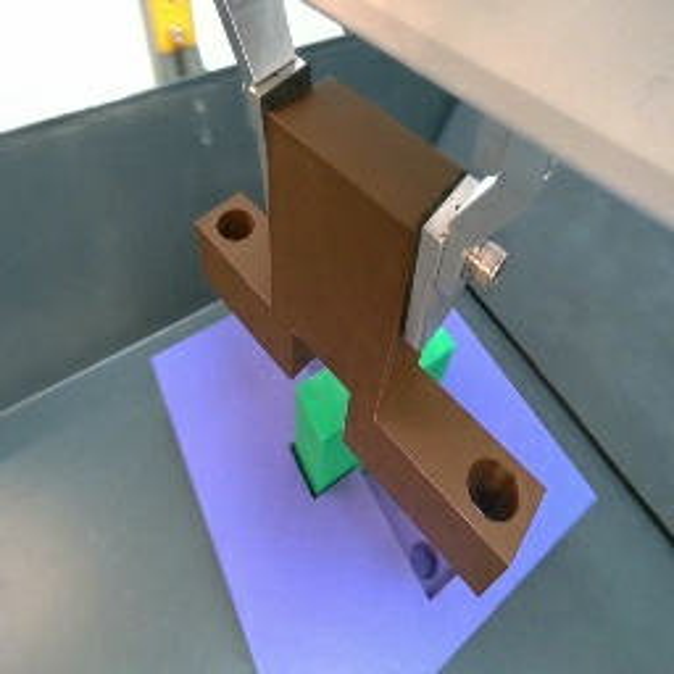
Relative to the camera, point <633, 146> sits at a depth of 0.06 metres.
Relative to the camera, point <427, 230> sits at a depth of 0.11 metres.
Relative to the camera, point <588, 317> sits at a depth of 0.36 metres.
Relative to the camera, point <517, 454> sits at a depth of 0.29 metres.
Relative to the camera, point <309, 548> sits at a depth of 0.25 metres.
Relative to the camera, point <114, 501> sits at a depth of 0.31 metres.
